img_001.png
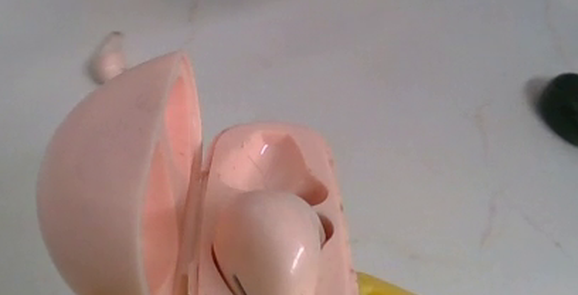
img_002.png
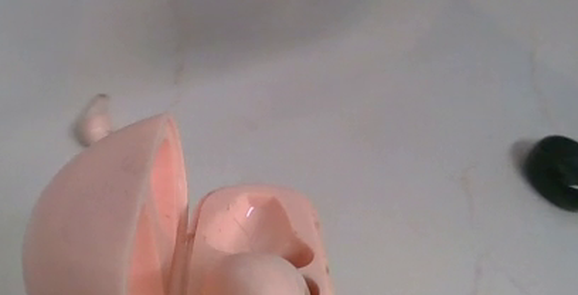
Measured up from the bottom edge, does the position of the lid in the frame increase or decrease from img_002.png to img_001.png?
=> Increase.
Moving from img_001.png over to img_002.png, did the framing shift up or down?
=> Up.
